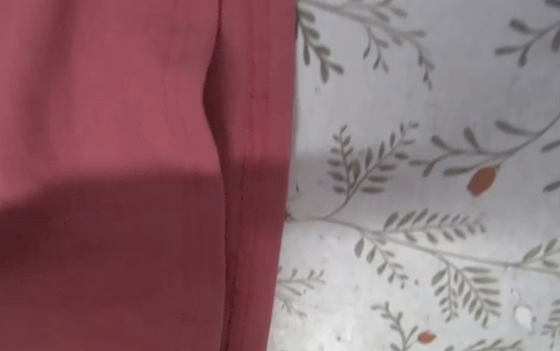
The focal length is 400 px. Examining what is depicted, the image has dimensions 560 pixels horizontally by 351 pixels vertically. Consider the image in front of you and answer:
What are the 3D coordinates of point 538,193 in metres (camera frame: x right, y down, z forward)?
(0.091, 0.008, 0.155)

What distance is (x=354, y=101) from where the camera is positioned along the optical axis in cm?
15.5

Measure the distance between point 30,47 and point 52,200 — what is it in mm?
54

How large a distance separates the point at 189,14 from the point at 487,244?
13.5 cm

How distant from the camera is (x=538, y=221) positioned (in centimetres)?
15.6

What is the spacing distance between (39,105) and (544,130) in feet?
0.597

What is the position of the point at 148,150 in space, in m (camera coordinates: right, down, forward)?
(-0.051, -0.008, 0.152)

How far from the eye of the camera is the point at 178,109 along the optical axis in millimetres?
151

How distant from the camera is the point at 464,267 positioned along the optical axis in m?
0.159

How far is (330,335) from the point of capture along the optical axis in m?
0.165

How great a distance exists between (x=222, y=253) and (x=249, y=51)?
0.237ft

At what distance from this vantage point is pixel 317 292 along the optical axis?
0.164 m

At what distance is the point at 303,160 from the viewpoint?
0.158 m

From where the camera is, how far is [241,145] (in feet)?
0.511

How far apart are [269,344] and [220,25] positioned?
4.75 inches

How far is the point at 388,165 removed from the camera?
0.157 metres

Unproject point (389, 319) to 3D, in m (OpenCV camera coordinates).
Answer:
(0.044, 0.055, 0.163)

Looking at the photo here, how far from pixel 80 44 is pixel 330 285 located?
0.129 meters
